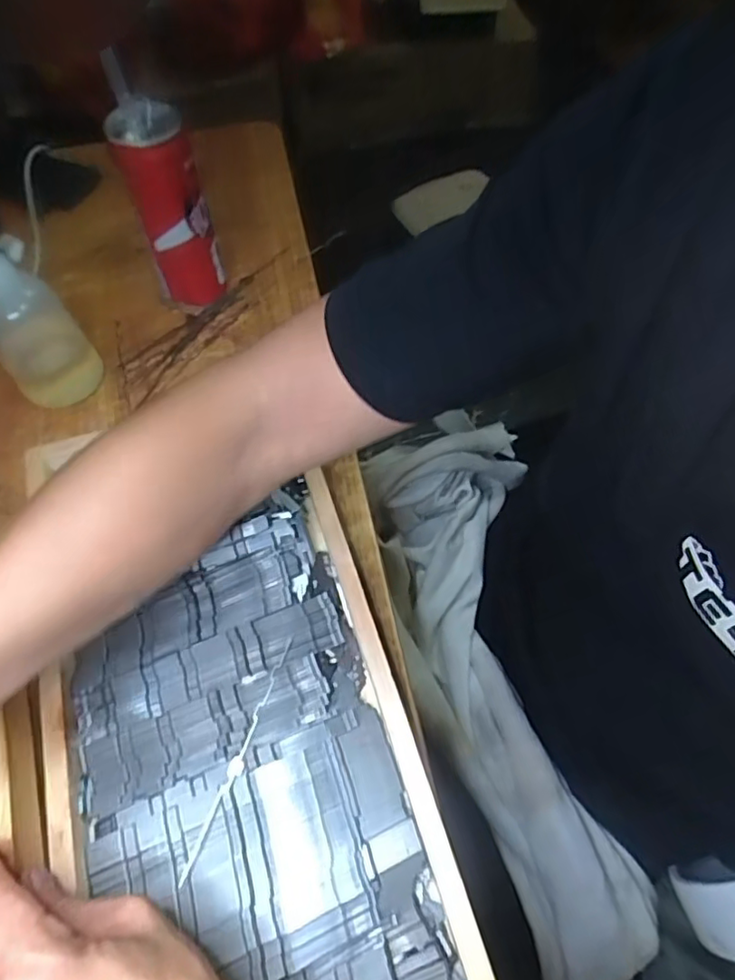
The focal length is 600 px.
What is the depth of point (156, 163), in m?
0.438
